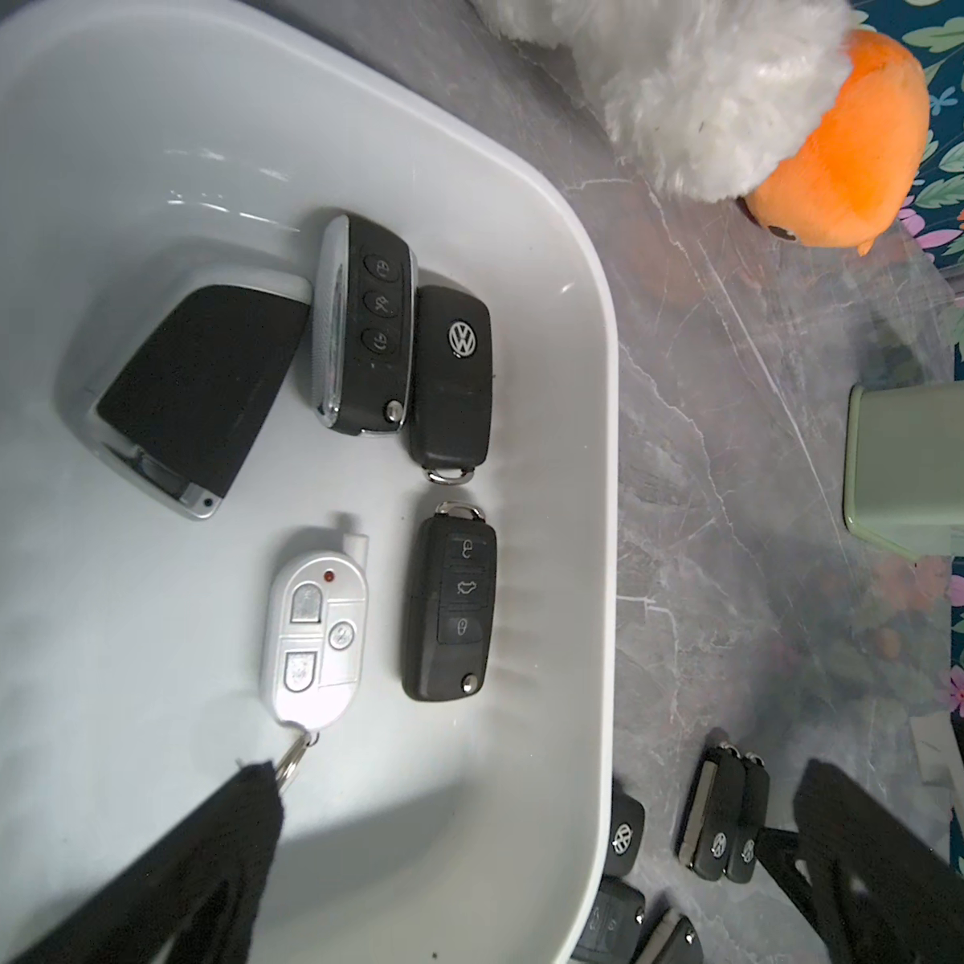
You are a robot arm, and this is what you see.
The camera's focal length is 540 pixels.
Q1. If you stood beside the camera facing the same way as the lens, which side is the silver fob on, left or right?
A1. left

Q2. Cutting the print down the middle and keeping only the left piece, would you still have most of the silver fob?
A2. yes

